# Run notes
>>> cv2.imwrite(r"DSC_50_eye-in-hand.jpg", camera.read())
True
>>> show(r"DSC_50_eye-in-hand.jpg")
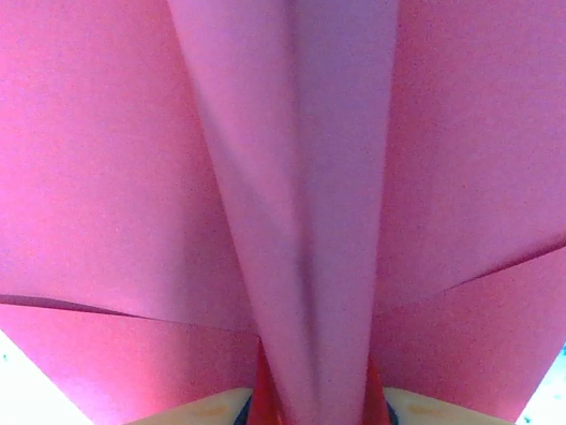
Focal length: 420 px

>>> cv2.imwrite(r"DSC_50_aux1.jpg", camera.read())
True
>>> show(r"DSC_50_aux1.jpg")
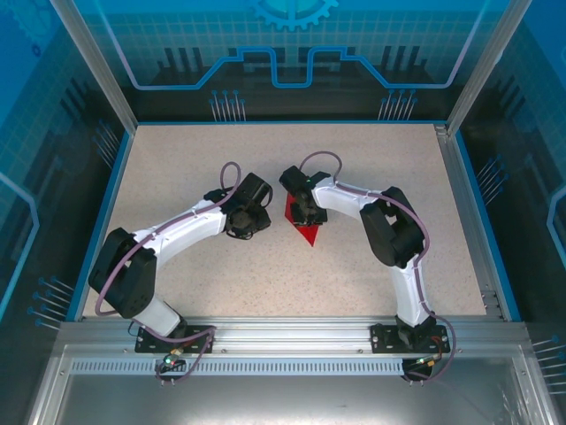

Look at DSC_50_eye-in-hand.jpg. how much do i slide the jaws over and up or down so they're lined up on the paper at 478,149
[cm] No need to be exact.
Right by 3cm and up by 5cm.
